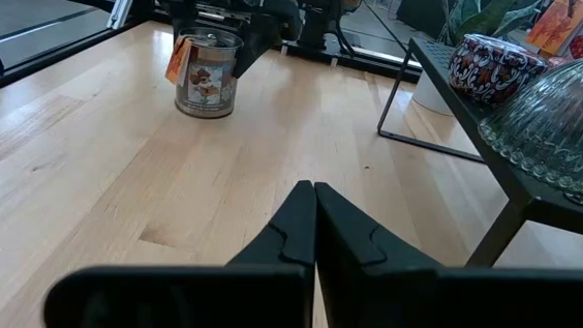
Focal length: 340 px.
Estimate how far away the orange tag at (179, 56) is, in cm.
38.4
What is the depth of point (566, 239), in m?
0.37
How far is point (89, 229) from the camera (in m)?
0.24
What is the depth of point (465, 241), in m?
0.33
